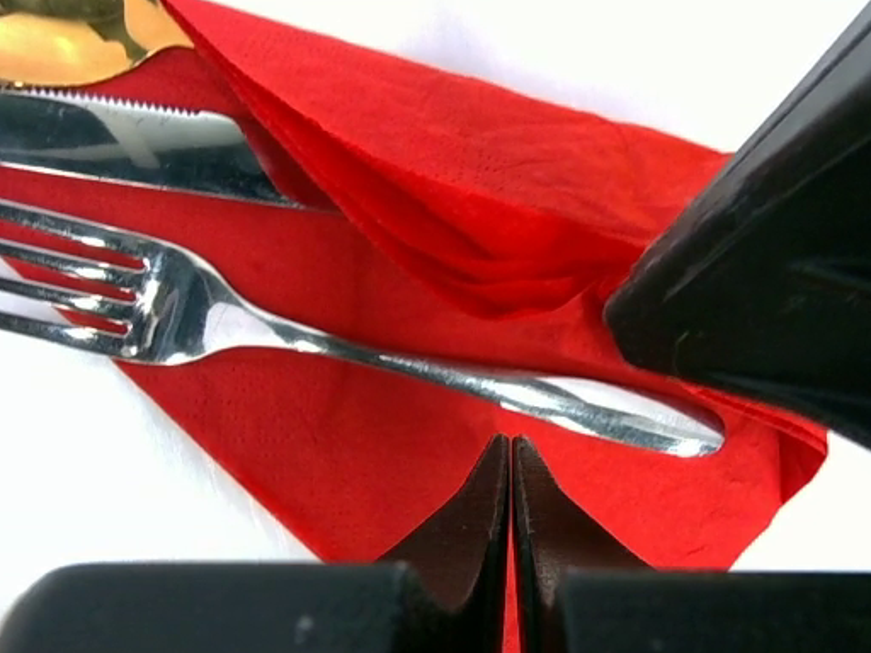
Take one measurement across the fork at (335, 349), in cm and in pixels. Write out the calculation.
Real span ≈ 15.7 cm
Edges: (77, 283), (717, 448)
Apparent span = √((717 - 77)² + (448 - 283)²) = 661 px
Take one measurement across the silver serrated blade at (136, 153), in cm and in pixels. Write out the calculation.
Real span ≈ 1.7 cm
Edges: (132, 185), (144, 104)
Apparent span = √((144 - 132)² + (185 - 104)²) = 82 px
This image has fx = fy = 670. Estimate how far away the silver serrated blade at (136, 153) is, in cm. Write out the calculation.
Depth = focal length × real span / apparent span = 670 × 1.7 / 82 = 13.9 cm
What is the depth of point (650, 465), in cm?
17.9
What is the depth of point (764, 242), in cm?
6.6
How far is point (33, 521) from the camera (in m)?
0.137
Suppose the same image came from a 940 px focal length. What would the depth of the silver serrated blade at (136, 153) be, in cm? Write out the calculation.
Depth = focal length × real span / apparent span = 940 × 1.7 / 82 = 19.5 cm
